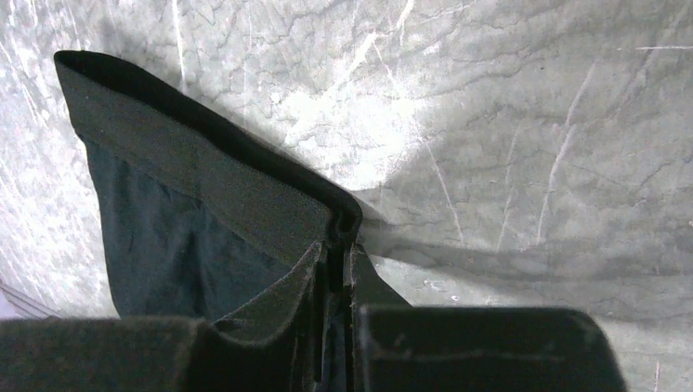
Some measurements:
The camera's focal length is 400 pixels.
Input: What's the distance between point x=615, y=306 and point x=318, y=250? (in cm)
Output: About 8.9 cm
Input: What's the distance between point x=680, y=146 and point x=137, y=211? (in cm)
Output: About 23.5 cm
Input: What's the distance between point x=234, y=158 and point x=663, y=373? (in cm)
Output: About 15.8 cm
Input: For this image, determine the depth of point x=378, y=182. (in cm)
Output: About 13.7 cm
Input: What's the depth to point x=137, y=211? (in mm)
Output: About 224 mm
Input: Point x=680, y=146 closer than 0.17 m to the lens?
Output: Yes
